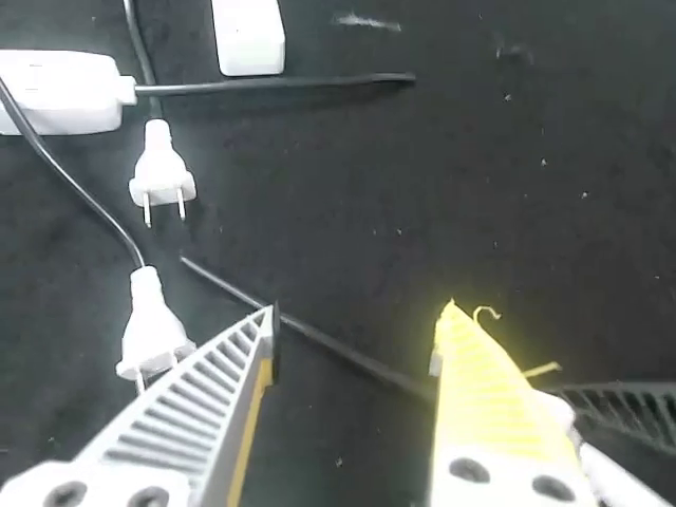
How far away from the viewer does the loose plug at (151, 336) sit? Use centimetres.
16.0 centimetres

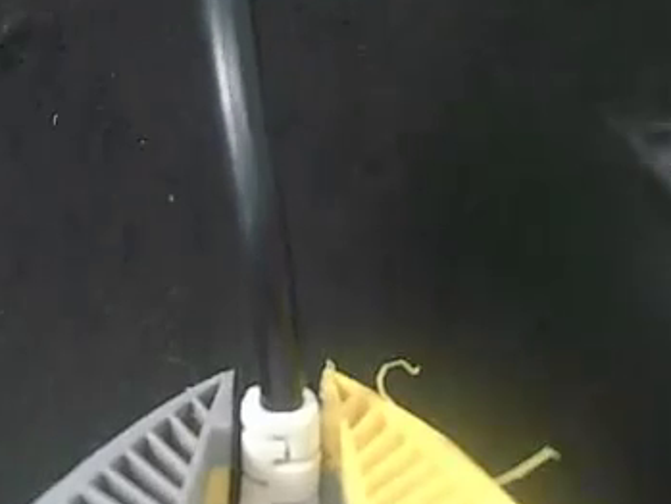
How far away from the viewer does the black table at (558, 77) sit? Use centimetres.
23.1 centimetres

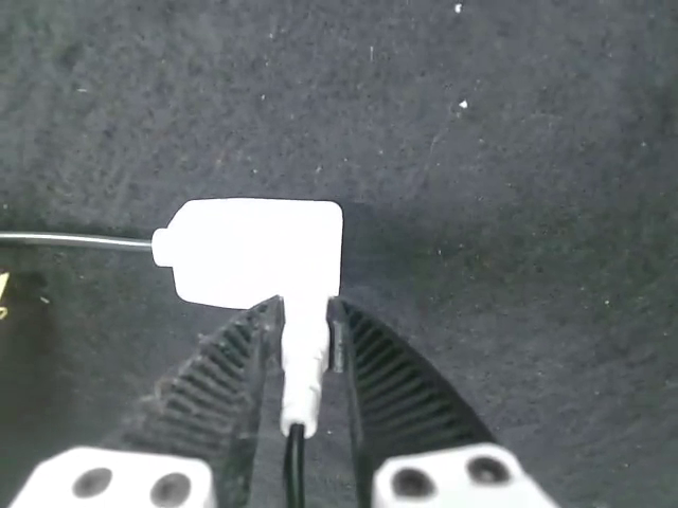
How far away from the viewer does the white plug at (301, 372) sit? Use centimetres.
11.6 centimetres

